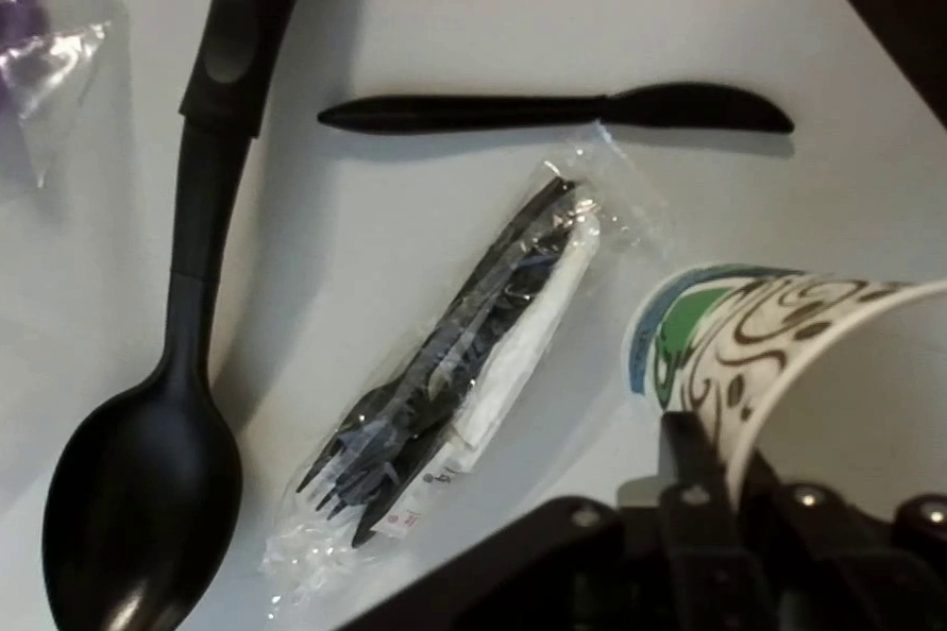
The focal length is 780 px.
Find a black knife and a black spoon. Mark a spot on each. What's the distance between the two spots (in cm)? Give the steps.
Black knife: at (561, 111), depth ≈ 26.4 cm
Black spoon: at (141, 522), depth ≈ 27.3 cm
Gap across the image ≈ 20.4 cm
Depth gap = 27.3 - 26.4 = 0.9 cm
Total distance = sqrt(gap across the image^2 + depth gap^2) = sqrt(20.4^2 + 0.9^2) = 20.4 cm
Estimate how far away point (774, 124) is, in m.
0.27
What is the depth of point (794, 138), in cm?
27.4
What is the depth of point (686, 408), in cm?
17.6
